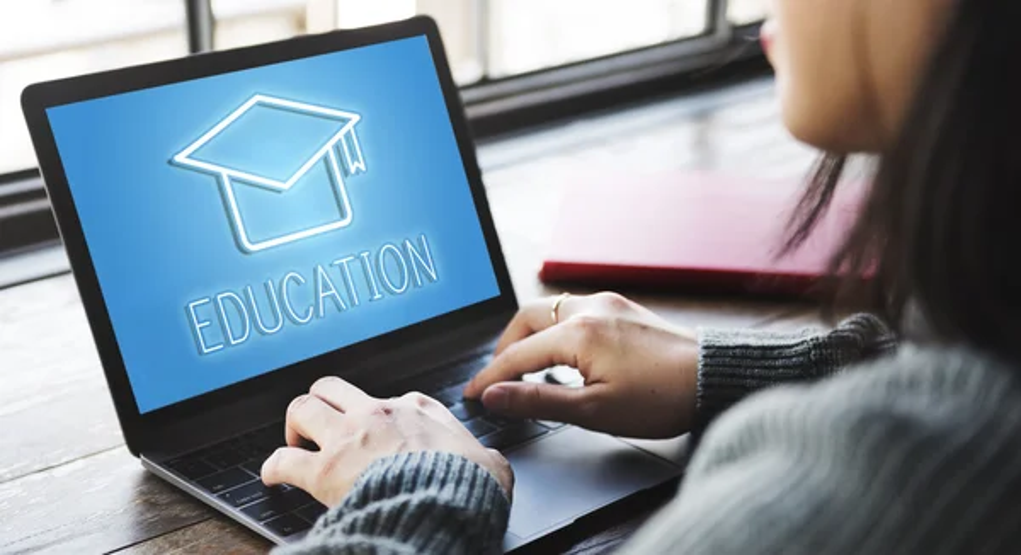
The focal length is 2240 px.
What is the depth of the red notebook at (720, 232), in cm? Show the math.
Edges: (555, 222), (846, 236)
True size ≈ 19.6 cm
Size in the image = √((846 - 555)² + (236 - 222)²) = 291 px
Depth = focal length × true size / size in the image = 2240 × 19.6 / 291 = 150.9 cm
